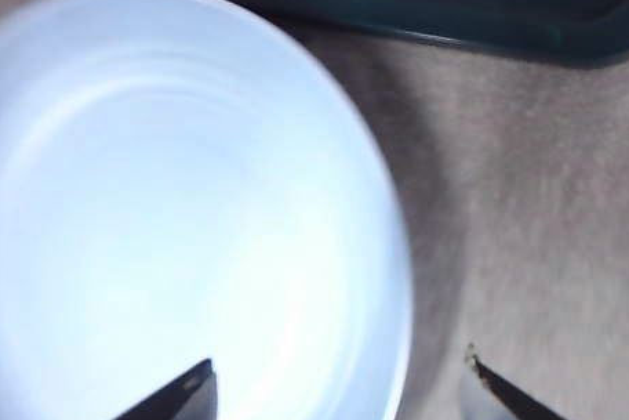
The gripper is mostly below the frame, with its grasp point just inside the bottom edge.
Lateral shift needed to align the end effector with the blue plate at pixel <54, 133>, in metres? left 0.105
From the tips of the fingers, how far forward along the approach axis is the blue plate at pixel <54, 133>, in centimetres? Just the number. 12.5
